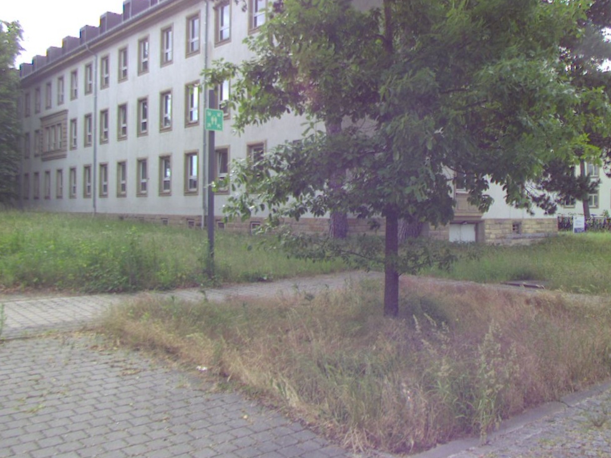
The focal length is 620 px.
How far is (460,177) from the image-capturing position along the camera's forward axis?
8.20m

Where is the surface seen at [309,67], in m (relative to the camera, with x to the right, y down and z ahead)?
(0.06, -1.91, 7.57)

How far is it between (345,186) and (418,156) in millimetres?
2703

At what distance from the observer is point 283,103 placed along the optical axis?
844 cm

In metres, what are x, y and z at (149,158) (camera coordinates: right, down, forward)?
(-8.89, -3.88, 35.64)

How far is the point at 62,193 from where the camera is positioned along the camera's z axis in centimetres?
4714

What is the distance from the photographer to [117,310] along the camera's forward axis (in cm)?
765

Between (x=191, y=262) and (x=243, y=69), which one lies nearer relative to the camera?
(x=243, y=69)

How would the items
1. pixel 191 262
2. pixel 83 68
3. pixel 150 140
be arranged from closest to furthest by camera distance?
pixel 191 262 < pixel 150 140 < pixel 83 68

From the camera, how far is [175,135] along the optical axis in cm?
3318

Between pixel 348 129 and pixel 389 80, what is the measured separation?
116cm

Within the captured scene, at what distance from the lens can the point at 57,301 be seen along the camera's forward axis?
9273mm

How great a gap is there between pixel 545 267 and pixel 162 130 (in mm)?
26466

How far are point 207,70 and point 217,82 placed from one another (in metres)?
0.21

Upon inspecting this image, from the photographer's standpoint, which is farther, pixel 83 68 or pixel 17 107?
pixel 17 107

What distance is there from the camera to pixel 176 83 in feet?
108

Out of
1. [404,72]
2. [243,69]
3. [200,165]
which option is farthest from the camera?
[200,165]

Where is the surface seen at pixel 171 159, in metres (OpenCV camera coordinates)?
(-7.25, -3.64, 33.62)

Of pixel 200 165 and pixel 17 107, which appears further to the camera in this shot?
pixel 17 107

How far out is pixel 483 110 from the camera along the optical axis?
818 cm

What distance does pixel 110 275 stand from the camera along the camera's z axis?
1071 cm

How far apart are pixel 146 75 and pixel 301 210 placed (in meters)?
29.7

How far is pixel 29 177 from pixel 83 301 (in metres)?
49.3
